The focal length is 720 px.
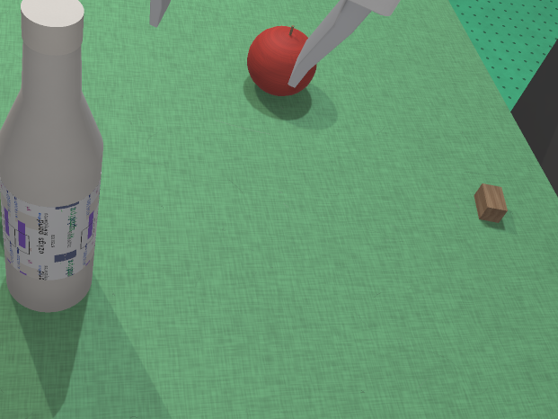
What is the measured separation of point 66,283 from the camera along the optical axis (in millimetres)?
481

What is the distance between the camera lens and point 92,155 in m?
0.410

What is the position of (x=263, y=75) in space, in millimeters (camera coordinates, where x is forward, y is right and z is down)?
(678, -14, -126)

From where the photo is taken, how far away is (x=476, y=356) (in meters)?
0.567

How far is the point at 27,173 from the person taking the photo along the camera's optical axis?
39.7cm

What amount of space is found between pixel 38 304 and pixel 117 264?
0.228 ft

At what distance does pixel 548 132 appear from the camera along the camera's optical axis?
1.124 metres

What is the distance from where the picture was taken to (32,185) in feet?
1.320

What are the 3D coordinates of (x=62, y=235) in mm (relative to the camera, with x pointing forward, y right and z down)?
(439, -133, 16)

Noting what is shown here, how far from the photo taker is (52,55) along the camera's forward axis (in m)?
0.353

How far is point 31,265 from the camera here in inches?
18.08

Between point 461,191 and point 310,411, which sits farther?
point 461,191

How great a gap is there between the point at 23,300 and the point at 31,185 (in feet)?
0.408

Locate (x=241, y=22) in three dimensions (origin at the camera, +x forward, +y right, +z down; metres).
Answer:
(0.781, -0.041, -0.202)

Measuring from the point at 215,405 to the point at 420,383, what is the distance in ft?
0.517

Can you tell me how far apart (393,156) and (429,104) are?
103mm

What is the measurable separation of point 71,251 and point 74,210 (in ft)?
0.132

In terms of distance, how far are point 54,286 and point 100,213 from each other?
0.102 m

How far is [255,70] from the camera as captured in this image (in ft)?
2.238
